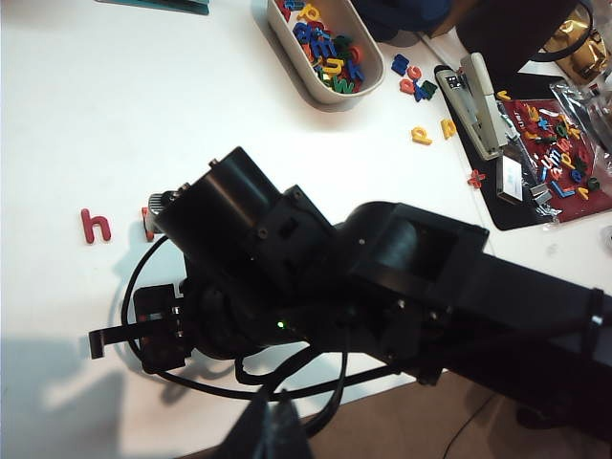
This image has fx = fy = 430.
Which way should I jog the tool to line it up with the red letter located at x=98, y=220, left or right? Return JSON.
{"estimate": "left"}

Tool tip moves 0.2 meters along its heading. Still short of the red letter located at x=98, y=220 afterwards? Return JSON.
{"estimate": true}

